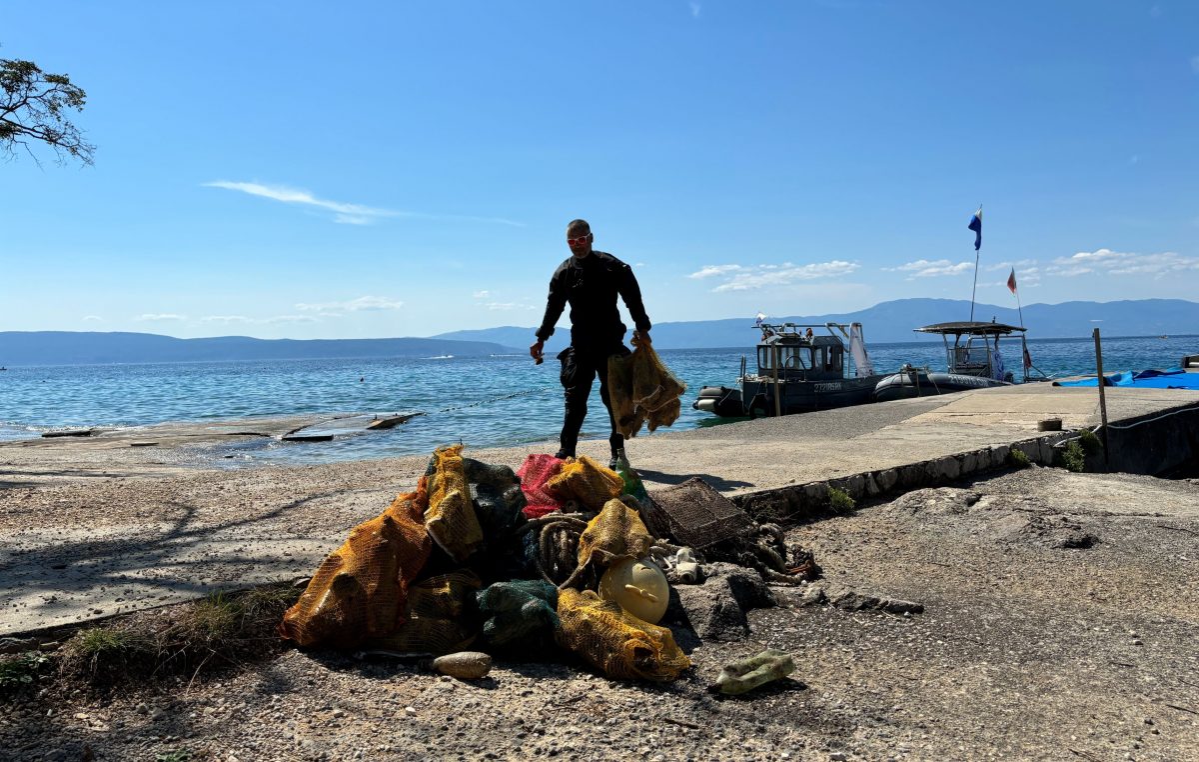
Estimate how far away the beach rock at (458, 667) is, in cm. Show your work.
Edges: (431, 666), (492, 666)
Physical size ~ 24.9 cm
Size in the image = 492 - 431 = 61 px
Focal length ~ 810 px
Distance = focal length * physical size / size in the image = 810 * 24.9 / 61 = 330.6 cm
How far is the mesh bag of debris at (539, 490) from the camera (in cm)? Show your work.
Edges: (540, 453), (540, 517)
Physical size ~ 38.7 cm
Size in the image = 517 - 453 = 64 px
Distance = focal length * physical size / size in the image = 810 * 38.7 / 64 = 489.8 cm
